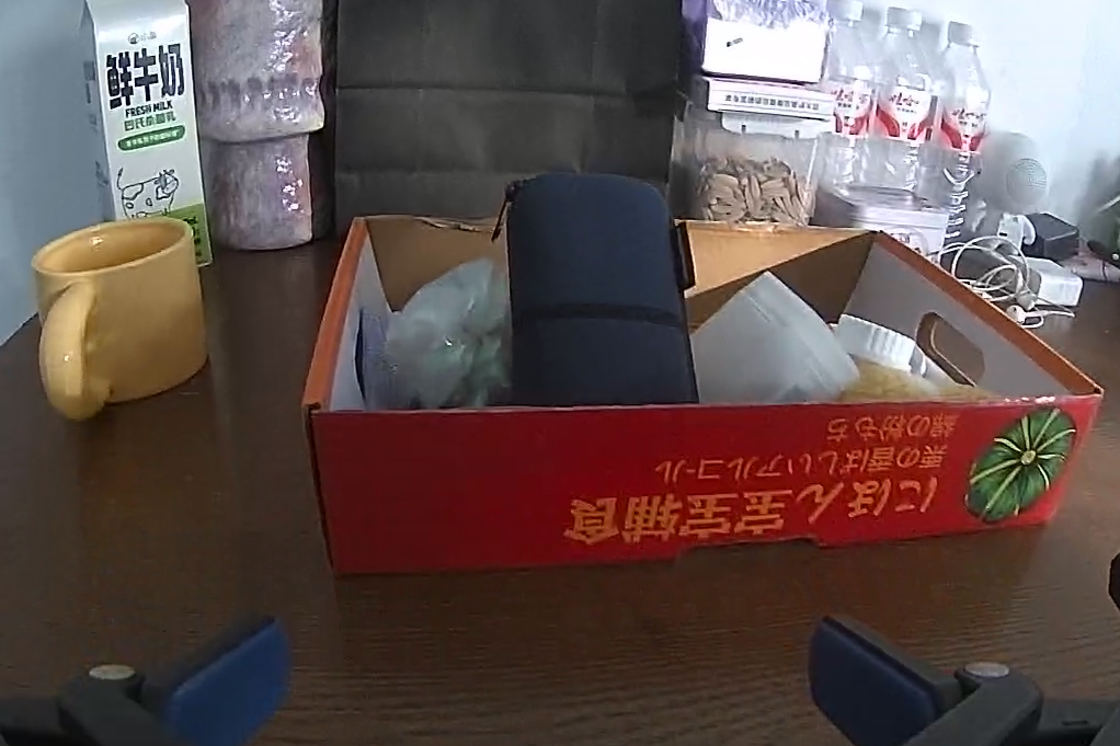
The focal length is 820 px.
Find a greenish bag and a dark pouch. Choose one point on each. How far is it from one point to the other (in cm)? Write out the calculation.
Greenish bag: at (447, 337), depth ≈ 32.2 cm
Dark pouch: at (597, 305), depth ≈ 30.6 cm
Offset in the image plane ≈ 5.9 cm
Depth offset = 32.2 - 30.6 = 1.6 cm
Distance = sqrt(offset in the image plane^2 + depth offset^2) = sqrt(5.9^2 + 1.6^2) = 6.1 cm
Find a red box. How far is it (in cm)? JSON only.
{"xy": [699, 480], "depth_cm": 28.7}
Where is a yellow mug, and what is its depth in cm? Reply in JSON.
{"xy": [118, 316], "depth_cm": 37.2}
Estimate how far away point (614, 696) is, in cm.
25.1
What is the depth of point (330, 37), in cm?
55.7
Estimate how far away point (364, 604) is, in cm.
28.3
